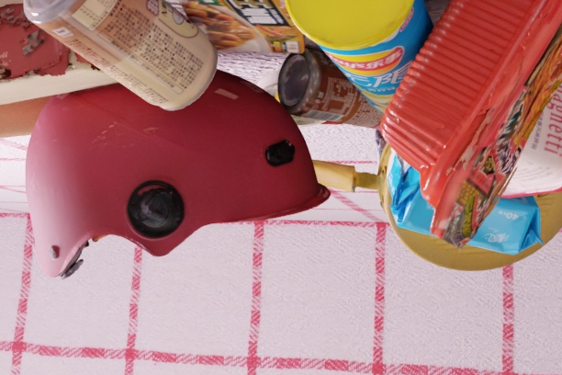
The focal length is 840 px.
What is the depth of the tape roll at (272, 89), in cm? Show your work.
Endpoints: (265, 75), (315, 126)
Actual size ≈ 6.7 cm
Size in the image = sqrt((315 - 265)^2 + (126 - 75)^2) = 71 px
Depth = focal length * actual size / size in the image = 840 * 6.7 / 71 = 79.3 cm
